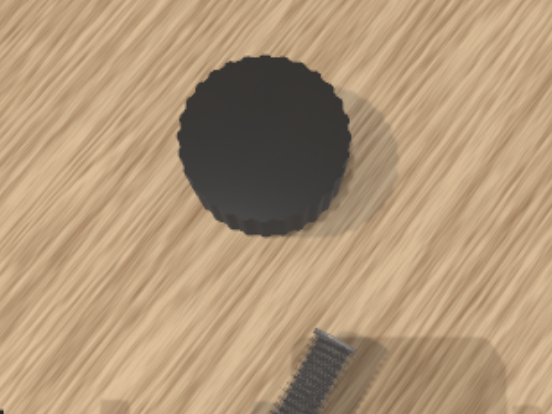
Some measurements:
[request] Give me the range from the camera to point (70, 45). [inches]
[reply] 8.4 in
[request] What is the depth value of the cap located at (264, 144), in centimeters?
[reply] 18.4 cm
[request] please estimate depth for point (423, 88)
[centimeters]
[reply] 20.9 cm
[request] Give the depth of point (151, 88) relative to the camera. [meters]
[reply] 0.210 m
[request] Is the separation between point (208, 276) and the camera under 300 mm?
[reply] yes
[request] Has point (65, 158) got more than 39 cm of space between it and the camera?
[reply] no
